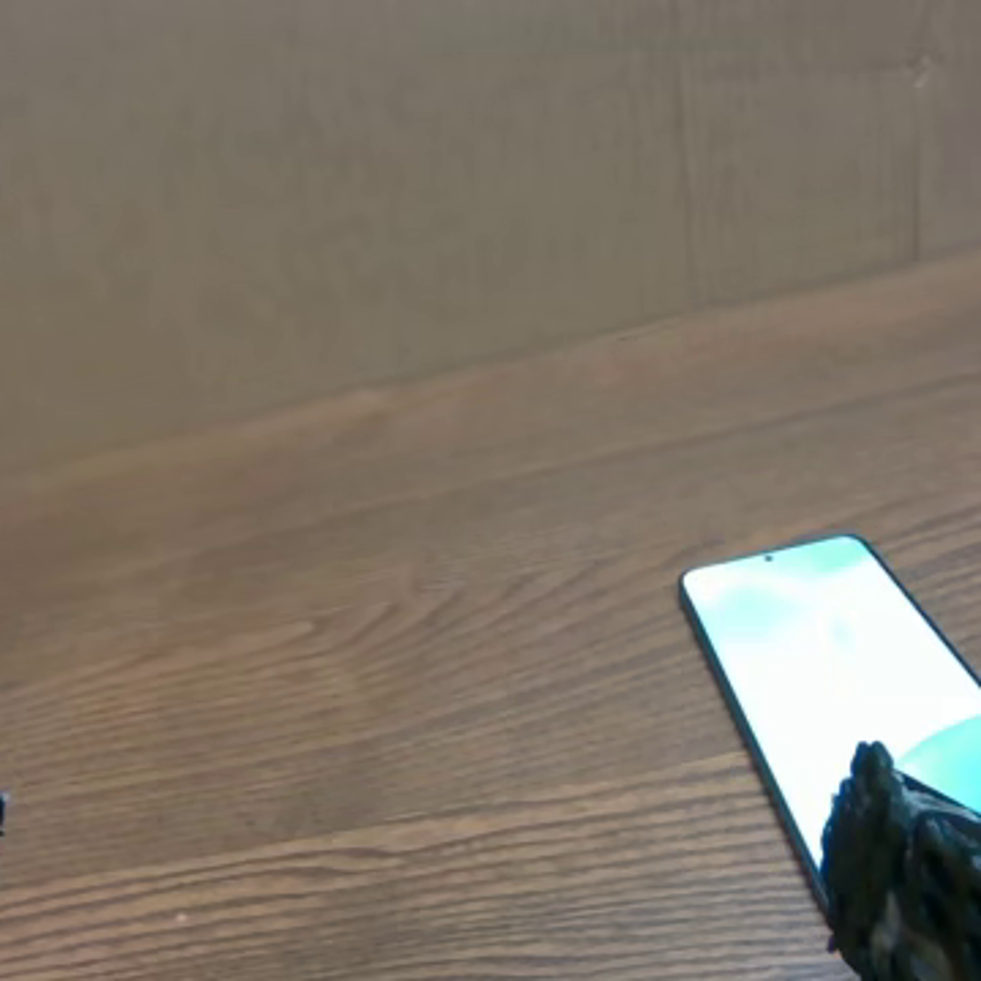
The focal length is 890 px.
the phone at (840,668) left-right offset - right: 5.6 inches
gripper advance to level with the phone at (840,668) - 6.8 inches
